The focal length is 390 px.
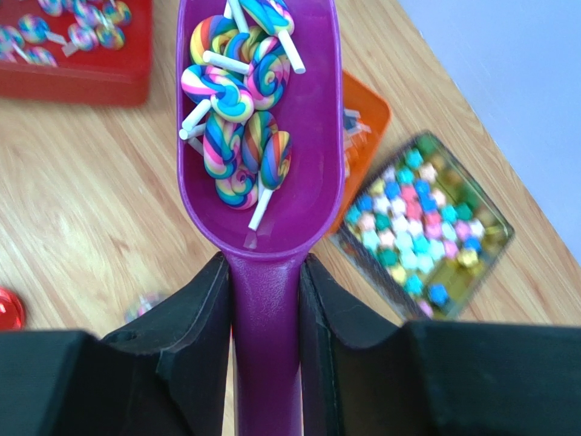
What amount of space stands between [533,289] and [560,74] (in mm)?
279

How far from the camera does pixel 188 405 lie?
0.063 metres

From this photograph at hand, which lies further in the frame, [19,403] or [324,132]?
[324,132]

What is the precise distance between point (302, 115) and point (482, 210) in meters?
0.466

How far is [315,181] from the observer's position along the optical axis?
126 mm

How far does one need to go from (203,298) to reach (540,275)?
59.8 centimetres

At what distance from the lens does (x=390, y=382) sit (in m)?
0.042

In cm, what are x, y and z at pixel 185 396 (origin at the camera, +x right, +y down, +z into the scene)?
(-1.7, 2.8, 6.1)

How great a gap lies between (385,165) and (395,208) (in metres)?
0.062

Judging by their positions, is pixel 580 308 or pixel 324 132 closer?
pixel 324 132

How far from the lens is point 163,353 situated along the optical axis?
0.050 meters

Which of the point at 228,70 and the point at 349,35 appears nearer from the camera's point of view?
the point at 228,70

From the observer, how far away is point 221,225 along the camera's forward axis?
0.121 metres

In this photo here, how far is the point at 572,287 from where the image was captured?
0.579 metres

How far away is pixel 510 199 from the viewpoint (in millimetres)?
572

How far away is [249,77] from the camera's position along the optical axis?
11.6 cm

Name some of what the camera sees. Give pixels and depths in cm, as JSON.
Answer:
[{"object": "purple scoop", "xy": [308, 181], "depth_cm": 12.7}]

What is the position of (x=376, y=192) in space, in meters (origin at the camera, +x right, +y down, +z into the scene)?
(0.102, -0.031, 0.476)
